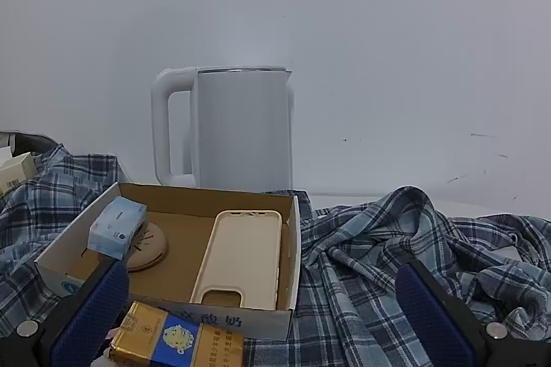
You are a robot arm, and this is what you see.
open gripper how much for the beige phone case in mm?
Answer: 73 millimeters.
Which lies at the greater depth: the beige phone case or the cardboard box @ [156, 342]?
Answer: The beige phone case.
